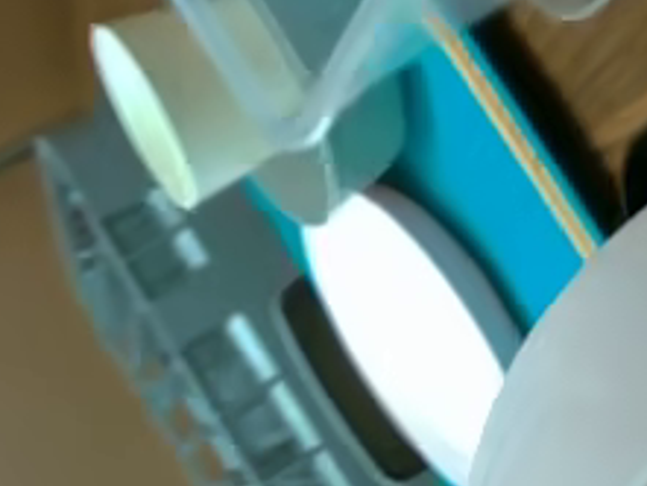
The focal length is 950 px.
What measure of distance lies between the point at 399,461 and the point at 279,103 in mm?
448

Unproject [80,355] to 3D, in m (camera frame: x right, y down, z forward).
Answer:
(-0.263, 0.127, 1.091)

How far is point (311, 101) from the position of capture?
198mm

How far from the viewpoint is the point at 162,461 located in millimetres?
1088

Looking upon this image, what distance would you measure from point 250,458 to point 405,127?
294mm

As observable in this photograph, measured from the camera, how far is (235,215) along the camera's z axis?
64.6 cm

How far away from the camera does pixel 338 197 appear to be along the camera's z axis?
39.4 centimetres

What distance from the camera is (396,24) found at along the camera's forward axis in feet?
0.567

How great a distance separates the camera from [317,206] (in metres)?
0.400

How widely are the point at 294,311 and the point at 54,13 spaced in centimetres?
43.2

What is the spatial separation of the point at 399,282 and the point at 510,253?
98mm

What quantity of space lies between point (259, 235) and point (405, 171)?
234mm

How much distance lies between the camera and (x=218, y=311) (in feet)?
2.064

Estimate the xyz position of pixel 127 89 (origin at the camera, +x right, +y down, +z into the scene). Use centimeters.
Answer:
(-7.4, -5.9, 39.1)

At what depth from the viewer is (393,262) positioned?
17.96 inches

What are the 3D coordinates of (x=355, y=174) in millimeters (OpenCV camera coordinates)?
(15, -27, 391)

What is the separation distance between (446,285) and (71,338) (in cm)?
77.2

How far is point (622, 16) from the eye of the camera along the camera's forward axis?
0.854 feet
